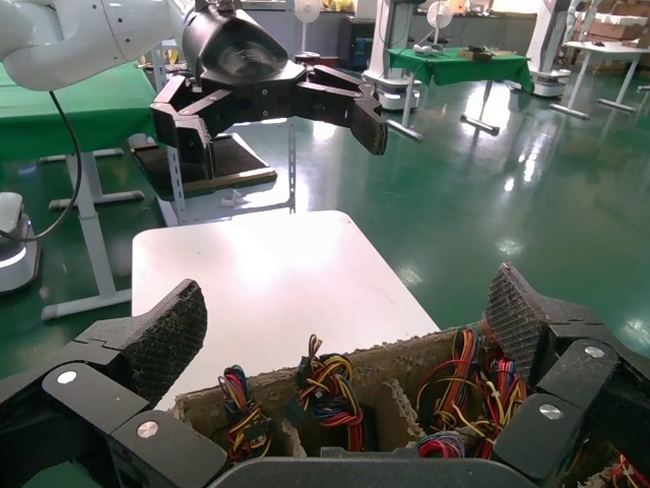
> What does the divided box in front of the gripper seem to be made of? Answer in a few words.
Brown cardboard
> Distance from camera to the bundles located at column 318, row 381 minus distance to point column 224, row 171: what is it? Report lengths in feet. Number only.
-4.8
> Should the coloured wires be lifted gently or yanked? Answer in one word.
Gently
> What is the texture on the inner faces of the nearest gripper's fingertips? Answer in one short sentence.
They have a rough, bumpy texture.
